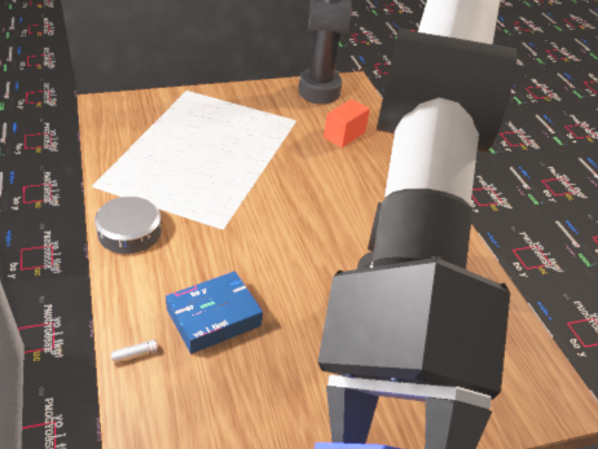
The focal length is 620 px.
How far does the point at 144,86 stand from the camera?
1313 mm

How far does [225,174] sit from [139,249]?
20.5 cm

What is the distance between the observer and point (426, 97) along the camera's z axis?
33.1 centimetres

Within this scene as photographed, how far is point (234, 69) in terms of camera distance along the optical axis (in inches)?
53.21

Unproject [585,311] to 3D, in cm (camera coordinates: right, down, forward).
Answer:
(78.5, 23.8, 173.1)

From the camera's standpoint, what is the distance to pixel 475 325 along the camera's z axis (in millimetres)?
286

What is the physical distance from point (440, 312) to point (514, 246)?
1725 mm

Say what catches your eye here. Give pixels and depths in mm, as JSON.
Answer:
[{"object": "box", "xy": [214, 311], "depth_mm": 704}, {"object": "can", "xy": [128, 225], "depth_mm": 783}, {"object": "block", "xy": [346, 123], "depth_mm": 976}, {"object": "battery", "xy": [133, 351], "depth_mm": 671}]

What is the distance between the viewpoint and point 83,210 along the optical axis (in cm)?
183.6

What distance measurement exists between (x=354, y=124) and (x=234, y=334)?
0.438 m

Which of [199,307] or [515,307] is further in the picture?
[515,307]

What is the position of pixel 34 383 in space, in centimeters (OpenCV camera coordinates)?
(-61.7, 37.1, 139.7)

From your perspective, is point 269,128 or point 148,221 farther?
point 269,128

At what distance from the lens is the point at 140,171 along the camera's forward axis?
0.919 m

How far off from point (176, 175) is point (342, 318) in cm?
64.5

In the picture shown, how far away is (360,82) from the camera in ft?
3.834

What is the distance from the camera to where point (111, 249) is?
78.4cm
